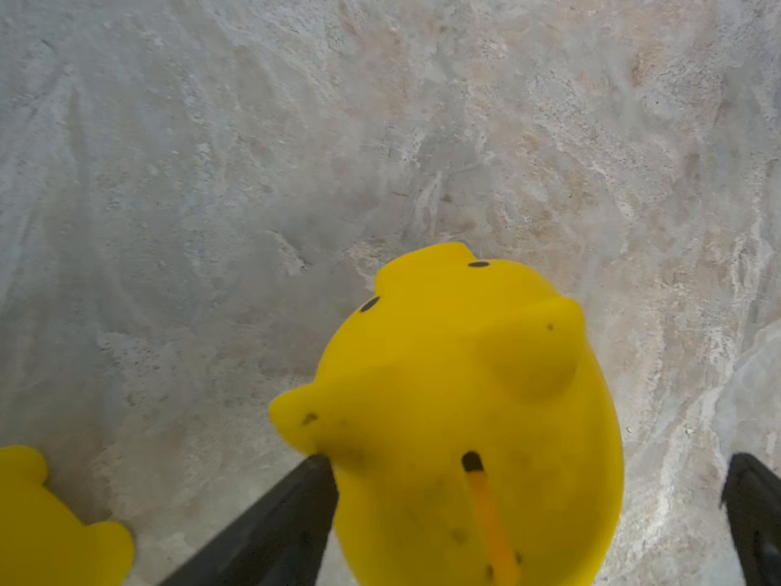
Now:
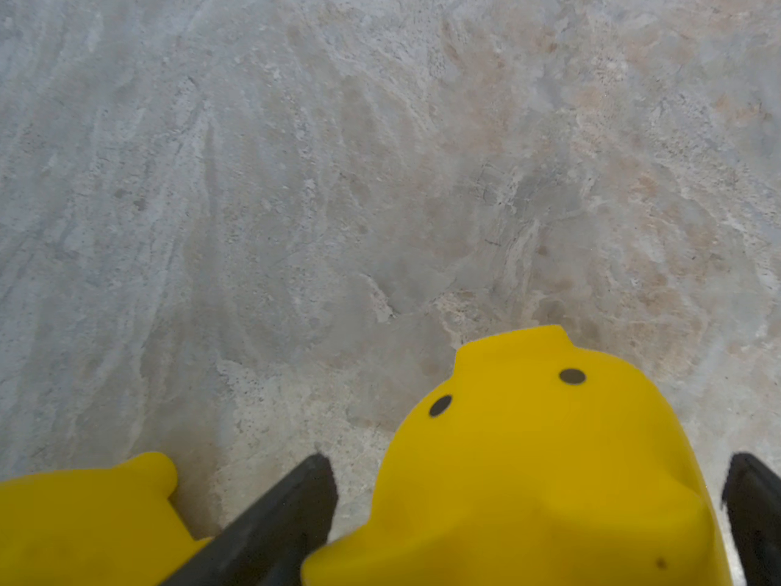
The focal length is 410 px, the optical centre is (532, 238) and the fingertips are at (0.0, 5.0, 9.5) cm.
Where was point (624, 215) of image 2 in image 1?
[514, 165]
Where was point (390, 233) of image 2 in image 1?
[297, 190]
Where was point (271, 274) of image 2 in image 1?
[162, 239]
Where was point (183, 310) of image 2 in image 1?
[48, 286]
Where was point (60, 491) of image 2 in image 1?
out of view
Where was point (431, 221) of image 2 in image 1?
[338, 178]
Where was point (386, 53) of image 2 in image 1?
[282, 26]
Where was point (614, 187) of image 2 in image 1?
[504, 143]
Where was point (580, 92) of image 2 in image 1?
[469, 66]
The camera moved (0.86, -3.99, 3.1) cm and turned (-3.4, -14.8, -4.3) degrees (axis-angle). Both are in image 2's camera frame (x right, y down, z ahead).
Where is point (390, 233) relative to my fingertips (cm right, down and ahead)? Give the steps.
Match in image 1: (297, 190)
Lens distortion: small
Without the rotation = (297, 190) rotated by (3.4, 14.8, 4.3) degrees = (425, 159)
Parallax in y = 159 - 233 = -74 px
Pixels from centre = 159 - 238 = -79 px
Depth = (focal length · move down - pixels from centre · move ahead) / parallax = (410 · (-3.99) - (-79) · 3.1) / (-74) = (-1635.9 - (-244.9)) / (-74) = -1391 / (-74) = 18.8 cm
Right of the camera = (x - centre x) · depth / focal length = (390 - 532) · 18.8 / 410 = -6.5 cm
Down from the camera = (y - centre y) · depth / focal length = (233 - 238) · 18.8 / 410 = -0.2 cm
From the fingertips = (right, down, depth) - fingertips = (-6.5, -0.2, 18.8) - (0.0, 5.0, 9.5) = (-6.5, -5.2, 9.3) cm
Between the fingers? no
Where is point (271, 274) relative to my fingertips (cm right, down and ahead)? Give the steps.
Match in image 1: (162, 239)
Lens distortion: small
Without the rotation = (162, 239) rotated by (3.4, 14.8, 4.3) degrees = (321, 197)
Parallax in y = 197 - 274 = -77 px
Pixels from centre = 197 - 238 = -41 px
Depth = (focal length · move down - pixels from centre · move ahead) / parallax = (410 · (-3.99) - (-41) · 3.1) / (-77) = (-1635.9 - (-127.1)) / (-77) = -1508.8 / (-77) = 19.6 cm
Right of the camera = (x - centre x) · depth / focal length = (271 - 532) · 19.6 / 410 = -12.5 cm
Down from the camera = (y - centre y) · depth / focal length = (274 - 238) · 19.6 / 410 = 1.7 cm
From the fingertips = (right, down, depth) - fingertips = (-12.5, 1.7, 19.6) - (0.0, 5.0, 9.5) = (-12.5, -3.3, 10.1) cm
Between the fingers? no
